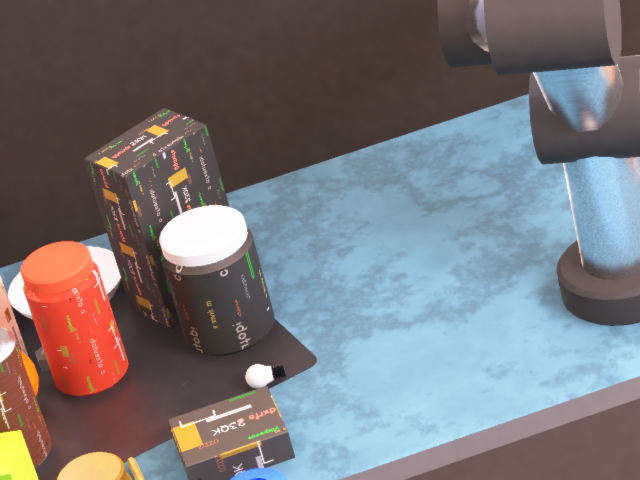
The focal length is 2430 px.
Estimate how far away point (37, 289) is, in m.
2.12
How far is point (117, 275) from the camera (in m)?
2.29
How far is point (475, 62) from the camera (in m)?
2.28
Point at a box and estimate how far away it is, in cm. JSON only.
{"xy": [232, 437], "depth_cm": 203.6}
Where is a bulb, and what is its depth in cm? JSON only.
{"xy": [264, 374], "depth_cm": 212.3}
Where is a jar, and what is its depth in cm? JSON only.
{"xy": [216, 280], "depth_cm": 213.6}
